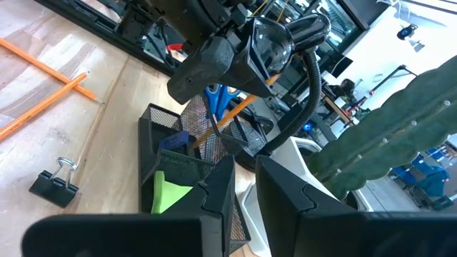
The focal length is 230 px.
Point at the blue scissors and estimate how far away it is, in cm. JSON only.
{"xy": [219, 96], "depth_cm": 34.9}
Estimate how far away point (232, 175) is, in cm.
8.3
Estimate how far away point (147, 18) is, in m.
0.463
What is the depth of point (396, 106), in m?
0.259
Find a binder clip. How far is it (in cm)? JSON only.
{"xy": [50, 188], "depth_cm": 19.9}
